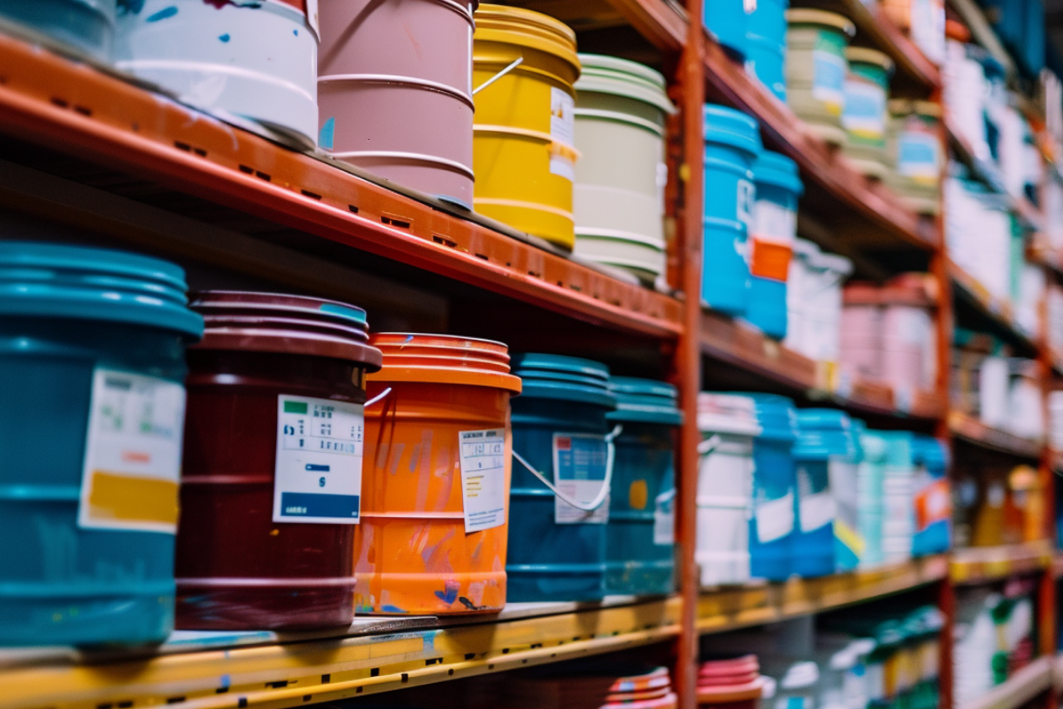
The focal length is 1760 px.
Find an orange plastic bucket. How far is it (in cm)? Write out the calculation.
Pixel: (435, 478)
Endpoints: (425, 614), (445, 335)
Apparent span = sqrt((445 - 425)**2 + (614 - 335)**2) = 280 px
Actual span ~ 35.3 cm
Distance from the camera = focal length * actual span / apparent span = 1760 * 35.3 / 280 = 221.9 cm
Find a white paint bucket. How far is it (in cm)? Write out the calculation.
Pixel: (726, 487)
Endpoints: (721, 583), (729, 395)
Apparent span = sqrt((729 - 721)**2 + (583 - 395)**2) = 188 px
Actual span ~ 33.5 cm
Distance from the camera = focal length * actual span / apparent span = 1760 * 33.5 / 188 = 313.6 cm
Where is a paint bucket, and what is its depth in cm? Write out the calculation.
Pixel: (58, 459)
Endpoints: (31, 641), (69, 246)
Apparent span = sqrt((69 - 31)**2 + (641 - 246)**2) = 397 px
Actual span ~ 38.0 cm
Distance from the camera = focal length * actual span / apparent span = 1760 * 38.0 / 397 = 168.5 cm
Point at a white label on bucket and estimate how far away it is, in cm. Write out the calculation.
Pixel: (131, 453)
Endpoints: (127, 528), (138, 375)
Apparent span = sqrt((138 - 127)**2 + (528 - 375)**2) = 153 px
Actual span ~ 15.1 cm
Distance from the camera = focal length * actual span / apparent span = 1760 * 15.1 / 153 = 173.7 cm
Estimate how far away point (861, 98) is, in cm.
409.0
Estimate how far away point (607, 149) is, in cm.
279.0
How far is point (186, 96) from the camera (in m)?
1.883
